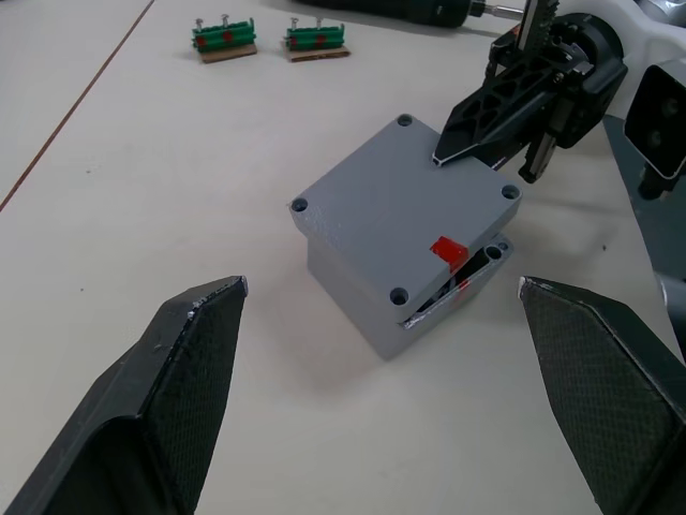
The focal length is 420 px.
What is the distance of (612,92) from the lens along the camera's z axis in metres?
0.19

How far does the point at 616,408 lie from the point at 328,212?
13.2 cm

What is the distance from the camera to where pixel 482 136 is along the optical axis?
0.18 metres

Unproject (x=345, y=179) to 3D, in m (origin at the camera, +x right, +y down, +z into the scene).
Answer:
(0.001, -0.034, 0.188)

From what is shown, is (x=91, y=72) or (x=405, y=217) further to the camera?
(x=91, y=72)

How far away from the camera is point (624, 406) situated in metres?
0.06

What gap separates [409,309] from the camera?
16.4 cm

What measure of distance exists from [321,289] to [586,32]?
171mm

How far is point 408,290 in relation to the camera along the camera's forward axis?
16.1cm

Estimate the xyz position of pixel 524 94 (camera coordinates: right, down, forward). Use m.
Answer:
(0.079, -0.070, 0.184)

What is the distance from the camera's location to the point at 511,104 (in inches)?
7.20

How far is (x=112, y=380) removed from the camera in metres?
0.06

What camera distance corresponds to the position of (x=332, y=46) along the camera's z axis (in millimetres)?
337

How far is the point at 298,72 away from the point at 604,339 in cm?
30.8

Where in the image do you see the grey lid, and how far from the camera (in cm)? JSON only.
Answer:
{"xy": [398, 204], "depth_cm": 18.0}

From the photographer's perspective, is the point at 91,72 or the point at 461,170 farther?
the point at 91,72

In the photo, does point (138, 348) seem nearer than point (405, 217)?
Yes

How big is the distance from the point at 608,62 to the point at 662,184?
60 millimetres
